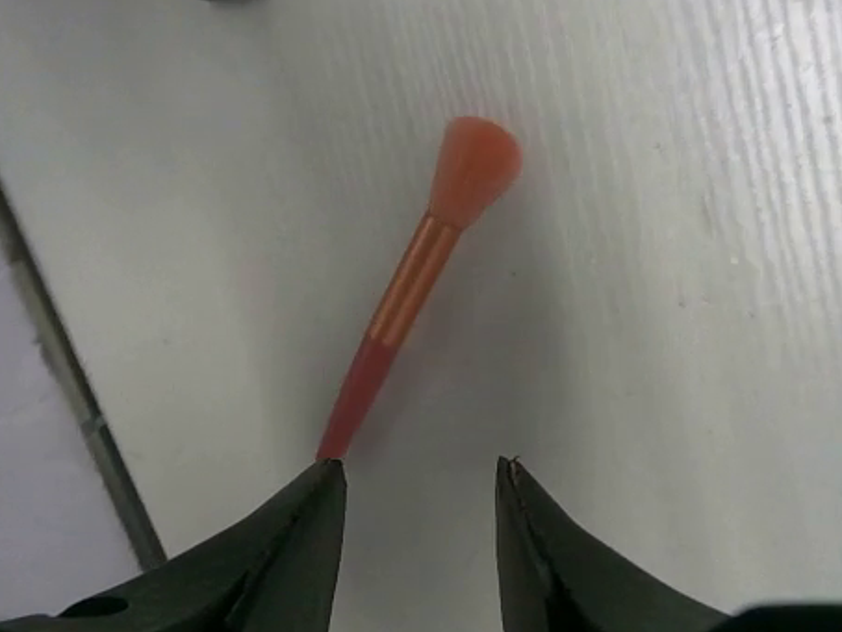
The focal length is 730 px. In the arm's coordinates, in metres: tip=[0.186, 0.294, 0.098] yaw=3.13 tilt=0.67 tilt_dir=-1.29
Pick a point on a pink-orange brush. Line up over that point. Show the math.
Pink-orange brush: pixel (479, 160)
Going straight down, the gripper lands at: (484, 389)
Offset right in the picture ≈ -0.001 m
Offset up in the picture ≈ 0.066 m
Picture right, in the arm's axes = (cos(yaw), sin(yaw)) = (cos(3.13), sin(3.13)) = (-1.000, 0.012)
Picture up, in the arm's axes = (-sin(yaw), cos(yaw)) = (-0.012, -1.000)
Move = offset right × picture right + offset up × picture up = -0.001 × (-1.000, 0.012) + 0.066 × (-0.012, -1.000) = (0.000, -0.066) m
New position = tip + move = (0.186, 0.294) + (0.000, -0.066) = (0.186, 0.228) m
Distance to move = √(0.000² + (-0.066)²) = 0.066 m
Lined up before the move (within 0.02 m)? 0.066 ≥ 0.02, so no
